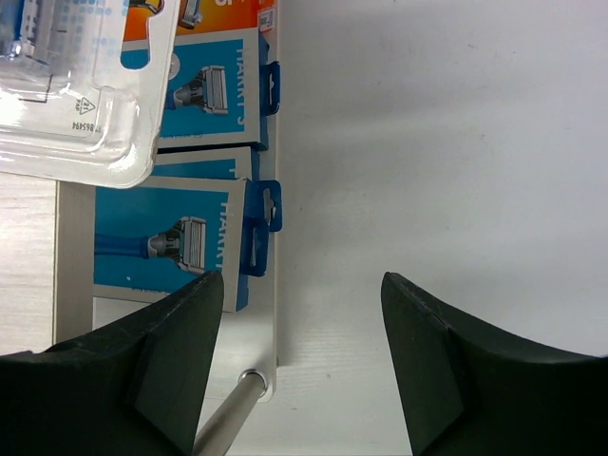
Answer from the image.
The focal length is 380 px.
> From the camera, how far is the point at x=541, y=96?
16.1 inches.
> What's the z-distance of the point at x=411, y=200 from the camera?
16.7 inches.
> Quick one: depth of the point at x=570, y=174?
15.9 inches.
